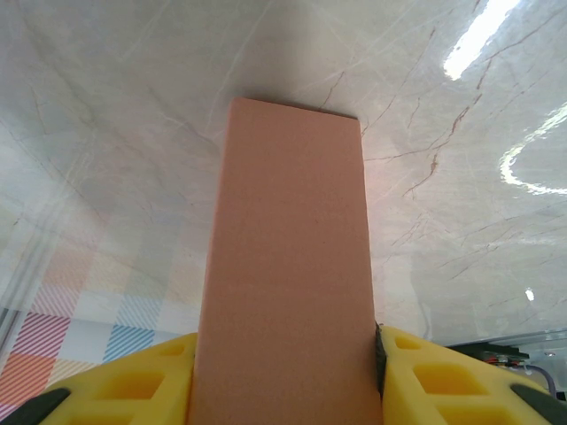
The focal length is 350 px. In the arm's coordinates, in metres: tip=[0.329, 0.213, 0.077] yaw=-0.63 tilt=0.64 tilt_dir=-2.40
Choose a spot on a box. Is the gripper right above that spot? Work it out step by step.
Box: pixel (283, 257)
Spot straight below the gripper: (309, 145)
Gap right in the picture ≈ -0.003 m
Gap up in the picture ≈ 0.019 m (as if seen from straight overhead; perspective puts the point's pixel below the landing spot)
Picture right, in the arm's axes = (cos(yaw), sin(yaw)) = (cos(-0.63), sin(-0.63)) = (0.808, -0.589)
Picture up, in the arm's axes = (-sin(yaw), cos(yaw)) = (0.589, 0.808)
Move = gap right × picture right + gap up × picture up = -0.003 × (0.808, -0.589) + 0.019 × (0.589, 0.808) = (0.009, 0.017) m
Target = tip + move = (0.329, 0.213) + (0.009, 0.017) = (0.338, 0.230) m
Length of the move = √(0.009² + 0.017²) = 0.019 m
Lined up (within 0.02 m)? 0.019 < 0.02, so yes
